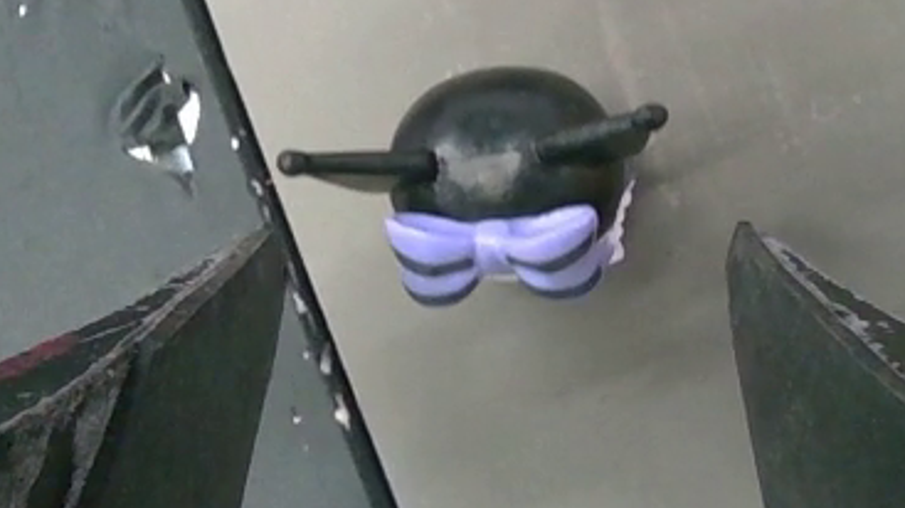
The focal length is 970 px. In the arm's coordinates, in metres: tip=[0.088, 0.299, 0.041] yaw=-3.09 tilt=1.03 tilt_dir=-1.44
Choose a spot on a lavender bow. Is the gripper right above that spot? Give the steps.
Lavender bow: pixel (556, 250)
Where the gripper would land: (506, 252)
Offset right in the picture ≈ 0.009 m
Offset up in the picture ≈ 0.000 m
Picture right, in the arm's axes = (cos(yaw), sin(yaw)) = (cos(-3.09), sin(-3.09)) = (-0.999, -0.052)
Picture up, in the arm's axes = (-sin(yaw), cos(yaw)) = (0.052, -0.999)
Move = offset right × picture right + offset up × picture up = 0.009 × (-0.999, -0.052) + 0.000 × (0.052, -0.999) = (-0.009, 0.000) m
New position = tip + move = (0.088, 0.299) + (-0.009, 0.000) = (0.079, 0.299) m
Distance to move = √((-0.009)² + 0.000²) = 0.009 m
Lined up (within 0.02 m)? 0.009 < 0.02, so yes
